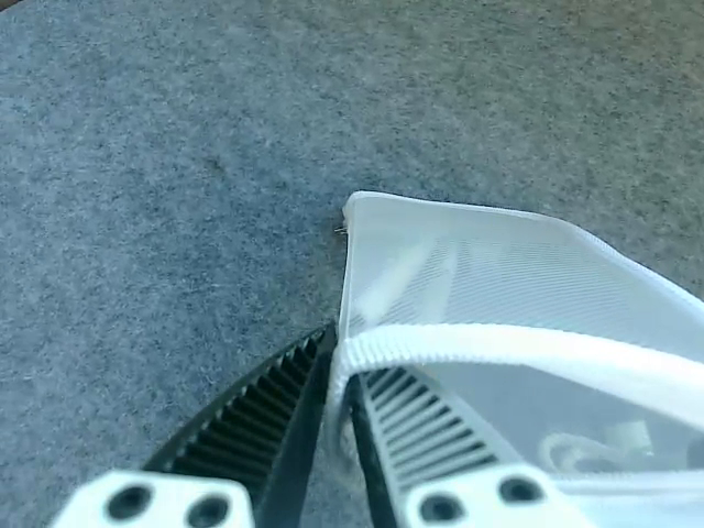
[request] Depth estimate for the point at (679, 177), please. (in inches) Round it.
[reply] 12 inches or so.
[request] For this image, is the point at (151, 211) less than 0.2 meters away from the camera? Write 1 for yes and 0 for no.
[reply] 0
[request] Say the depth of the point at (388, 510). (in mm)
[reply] 81 millimeters.
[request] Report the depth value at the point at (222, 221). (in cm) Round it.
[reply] Looks like 29 centimeters.
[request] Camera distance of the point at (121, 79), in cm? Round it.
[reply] Depth: 33 centimeters.
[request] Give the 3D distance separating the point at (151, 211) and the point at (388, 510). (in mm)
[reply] It comes to 255 millimeters.
